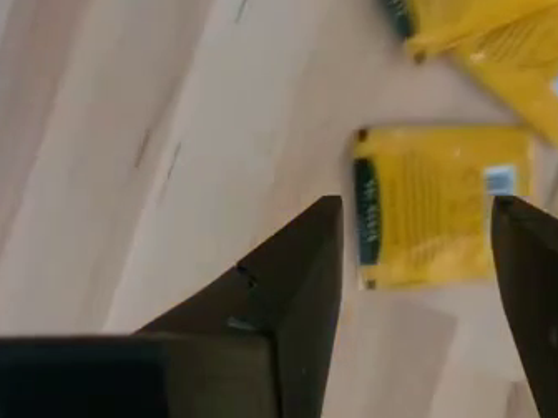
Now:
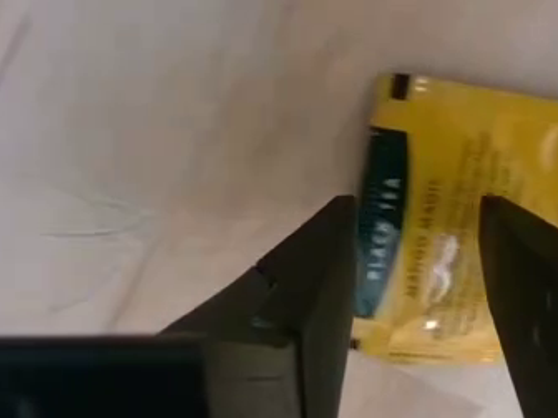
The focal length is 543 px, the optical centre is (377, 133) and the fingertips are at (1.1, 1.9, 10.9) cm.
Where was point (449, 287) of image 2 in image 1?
[416, 236]
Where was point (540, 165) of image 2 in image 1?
[444, 160]
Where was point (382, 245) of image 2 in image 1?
[373, 219]
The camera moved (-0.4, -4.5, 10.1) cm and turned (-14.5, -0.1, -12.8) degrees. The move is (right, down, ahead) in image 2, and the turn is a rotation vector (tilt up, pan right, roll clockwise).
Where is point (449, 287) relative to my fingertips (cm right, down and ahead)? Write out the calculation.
Match in image 1: (416, 236)
Lens distortion: small
Without the rotation = (416, 236) rotated by (14.5, 0.1, 12.8) degrees = (408, 105)
Disparity in y = 105 - 287 = -182 px
Pixels from centre = 105 - 133 = -28 px
Depth = (focal length × move down - pixels from centre × move ahead) / disparity = (543 × (-4.5) - (-28) × 10.1) / (-182) = (-2443.5 - (-282.8)) / (-182) = -2160.7 / (-182) = 11.9 cm
Right of the camera = (x - centre x) × depth / focal length = (449 - 377) × 11.9 / 543 = 1.6 cm
Down from the camera = (y - centre y) × depth / focal length = (287 - 133) × 11.9 / 543 = 3.4 cm
From the fingertips = (right, down, depth) - fingertips = (1.6, 3.4, 11.9) - (1.1, 1.9, 10.9) = (0.5, 1.5, 1.0) cm
Between the fingers? maybe
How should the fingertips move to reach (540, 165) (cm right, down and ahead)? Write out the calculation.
Match in image 1: (444, 160)
Lens distortion: small
Without the rotation = (444, 160) rotated by (14.5, 0.1, 12.8) degrees = (454, 37)
Disparity in y = 37 - 165 = -128 px
Pixels from centre = 37 - 133 = -96 px
Depth = (focal length × move down - pixels from centre × move ahead) / disparity = (543 × (-4.5) - (-96) × 10.1) / (-128) = (-2443.5 - (-969.6)) / (-128) = -1473.9 / (-128) = 11.5 cm
Right of the camera = (x - centre x) × depth / focal length = (540 - 377) × 11.5 / 543 = 3.5 cm
Down from the camera = (y - centre y) × depth / focal length = (165 - 133) × 11.5 / 543 = 0.7 cm
From the fingertips = (right, down, depth) - fingertips = (3.5, 0.7, 11.5) - (1.1, 1.9, 10.9) = (2.4, -1.2, 0.6) cm
Between the fingers? maybe
